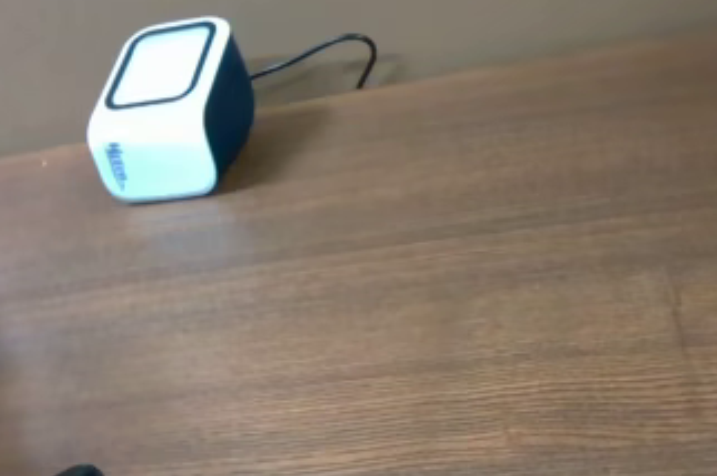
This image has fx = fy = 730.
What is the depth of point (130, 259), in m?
0.451
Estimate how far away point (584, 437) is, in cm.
27.6
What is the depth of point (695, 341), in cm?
30.4
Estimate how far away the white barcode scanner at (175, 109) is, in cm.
49.6
